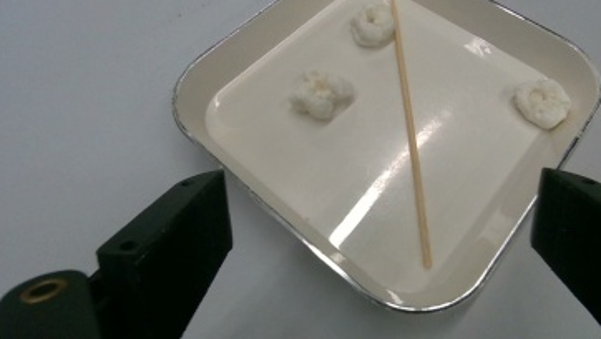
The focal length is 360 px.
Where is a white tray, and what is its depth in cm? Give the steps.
Location: (324, 170)
Edge pixels: (248, 22), (527, 208)
Apparent size = √((527 − 248)² + (208 − 22)²) = 335 px
True size ≈ 15.3 cm
Distance from the camera = focal length × true size ÷ apparent size = 360 × 15.3 ÷ 335 = 16.4 cm
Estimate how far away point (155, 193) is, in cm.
15.5
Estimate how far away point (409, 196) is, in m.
0.153
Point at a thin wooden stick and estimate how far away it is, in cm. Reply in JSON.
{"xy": [394, 5], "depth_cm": 20.2}
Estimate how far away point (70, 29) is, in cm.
19.9
